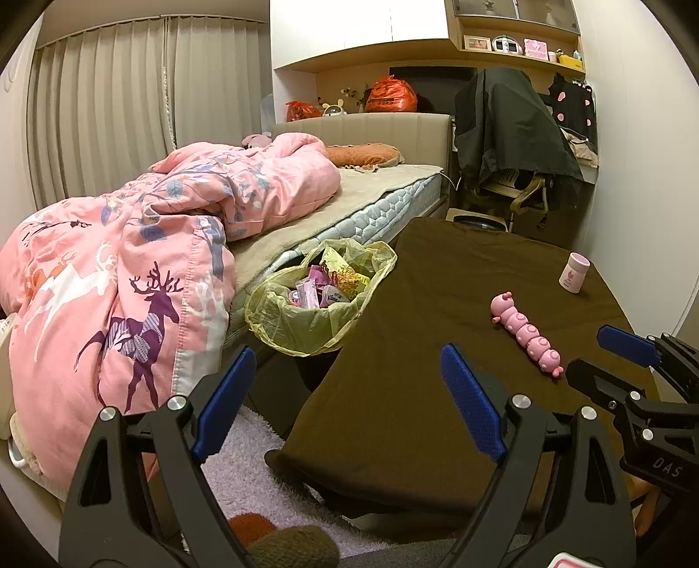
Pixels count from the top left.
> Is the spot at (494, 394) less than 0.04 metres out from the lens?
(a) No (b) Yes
(a) No
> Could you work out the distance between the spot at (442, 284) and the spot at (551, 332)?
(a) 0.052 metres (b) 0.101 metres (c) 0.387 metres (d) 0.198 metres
(d) 0.198 metres
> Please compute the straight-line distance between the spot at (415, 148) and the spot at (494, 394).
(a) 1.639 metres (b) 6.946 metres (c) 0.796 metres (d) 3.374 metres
(a) 1.639 metres
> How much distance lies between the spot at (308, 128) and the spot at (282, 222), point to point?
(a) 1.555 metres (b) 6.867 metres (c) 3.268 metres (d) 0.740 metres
(a) 1.555 metres
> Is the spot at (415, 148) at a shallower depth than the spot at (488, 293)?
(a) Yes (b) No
(b) No
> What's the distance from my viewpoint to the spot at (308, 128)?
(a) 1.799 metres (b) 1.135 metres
(a) 1.799 metres
